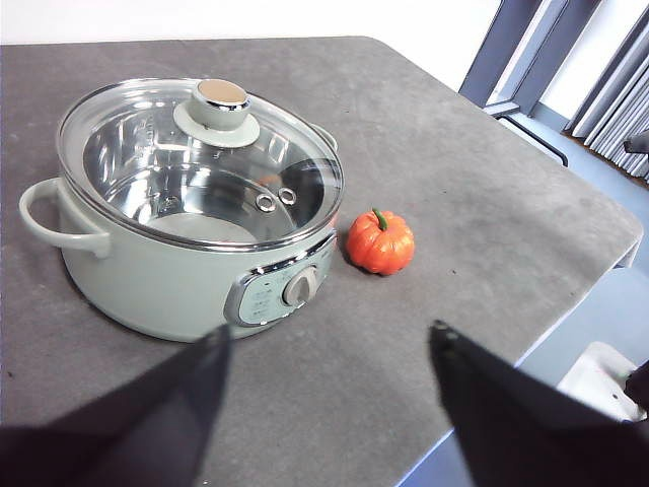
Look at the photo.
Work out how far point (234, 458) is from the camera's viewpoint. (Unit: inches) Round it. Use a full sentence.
Looking through the camera, point (234, 458) is about 14 in away.

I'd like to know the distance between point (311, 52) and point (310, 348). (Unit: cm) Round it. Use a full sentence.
Taking depth into account, point (311, 52) and point (310, 348) are 77 cm apart.

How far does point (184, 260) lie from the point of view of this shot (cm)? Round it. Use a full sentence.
Point (184, 260) lies at roughly 32 cm from the camera.

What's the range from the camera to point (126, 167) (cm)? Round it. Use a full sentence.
Looking through the camera, point (126, 167) is about 43 cm away.

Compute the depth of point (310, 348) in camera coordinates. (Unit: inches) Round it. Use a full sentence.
The z-distance from the camera to point (310, 348) is 18 in.

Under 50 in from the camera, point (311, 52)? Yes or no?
yes

